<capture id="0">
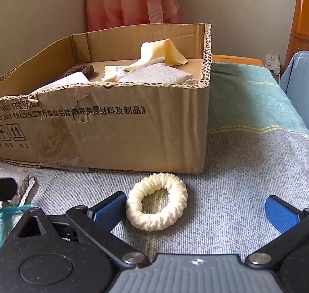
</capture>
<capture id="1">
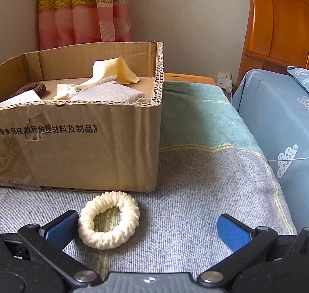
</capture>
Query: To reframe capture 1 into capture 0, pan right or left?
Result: left
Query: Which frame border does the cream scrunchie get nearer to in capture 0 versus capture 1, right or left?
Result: right
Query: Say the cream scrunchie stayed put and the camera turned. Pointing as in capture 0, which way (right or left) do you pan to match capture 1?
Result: right
